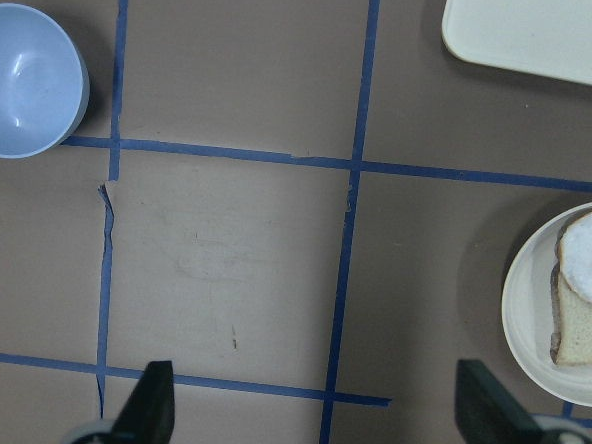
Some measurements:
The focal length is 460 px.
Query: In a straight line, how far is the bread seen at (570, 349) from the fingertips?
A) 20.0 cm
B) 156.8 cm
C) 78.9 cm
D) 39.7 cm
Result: D
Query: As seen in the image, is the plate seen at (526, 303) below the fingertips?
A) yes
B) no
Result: B
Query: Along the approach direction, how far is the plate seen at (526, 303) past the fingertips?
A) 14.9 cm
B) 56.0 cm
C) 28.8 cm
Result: C
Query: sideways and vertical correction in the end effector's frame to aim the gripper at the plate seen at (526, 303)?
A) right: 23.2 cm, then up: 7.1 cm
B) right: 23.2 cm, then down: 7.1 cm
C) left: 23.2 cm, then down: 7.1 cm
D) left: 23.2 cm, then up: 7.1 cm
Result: B
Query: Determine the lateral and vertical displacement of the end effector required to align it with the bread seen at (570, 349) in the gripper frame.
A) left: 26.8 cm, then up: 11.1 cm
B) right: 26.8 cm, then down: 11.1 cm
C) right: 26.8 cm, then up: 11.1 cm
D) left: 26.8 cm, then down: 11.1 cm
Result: B
